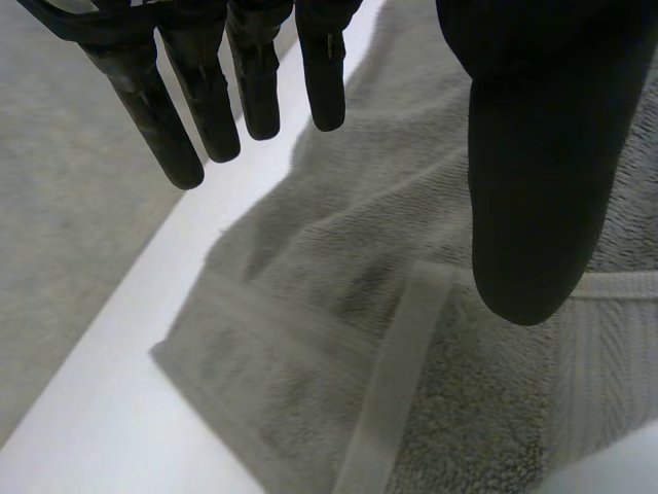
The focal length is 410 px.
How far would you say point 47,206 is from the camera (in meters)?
0.51

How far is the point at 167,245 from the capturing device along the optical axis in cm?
56.3

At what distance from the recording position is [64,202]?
0.52 m

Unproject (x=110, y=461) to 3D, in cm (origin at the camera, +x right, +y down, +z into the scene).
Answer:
(-21.0, 20.2, 38.3)

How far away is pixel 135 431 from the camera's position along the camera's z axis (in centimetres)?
39.1

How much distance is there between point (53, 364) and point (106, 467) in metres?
0.23

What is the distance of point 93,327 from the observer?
551mm

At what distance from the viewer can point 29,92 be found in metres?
0.48

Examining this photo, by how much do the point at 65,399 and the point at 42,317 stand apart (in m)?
0.12

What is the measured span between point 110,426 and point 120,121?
0.39m

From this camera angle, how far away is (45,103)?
0.50 m

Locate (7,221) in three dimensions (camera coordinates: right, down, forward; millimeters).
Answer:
(-395, -35, 490)

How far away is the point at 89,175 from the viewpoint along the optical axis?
1.764ft

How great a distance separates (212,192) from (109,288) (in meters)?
0.20

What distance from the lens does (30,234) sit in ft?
1.66

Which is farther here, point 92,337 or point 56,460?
point 92,337

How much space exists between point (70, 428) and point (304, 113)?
1.534ft

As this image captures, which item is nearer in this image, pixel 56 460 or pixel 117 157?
pixel 56 460

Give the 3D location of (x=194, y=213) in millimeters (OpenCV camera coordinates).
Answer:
(-190, -52, 566)

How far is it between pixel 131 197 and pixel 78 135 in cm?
10.0
